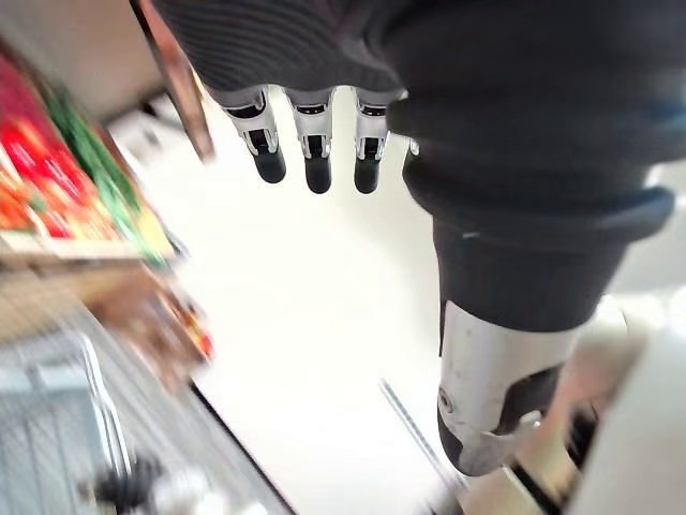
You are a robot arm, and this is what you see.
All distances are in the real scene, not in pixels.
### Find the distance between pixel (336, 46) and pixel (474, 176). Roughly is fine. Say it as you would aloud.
Five centimetres.

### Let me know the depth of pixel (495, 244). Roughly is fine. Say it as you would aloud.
Seven centimetres.

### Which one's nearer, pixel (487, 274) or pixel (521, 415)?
Pixel (487, 274).

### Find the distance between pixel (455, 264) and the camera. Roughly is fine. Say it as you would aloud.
Eight centimetres.

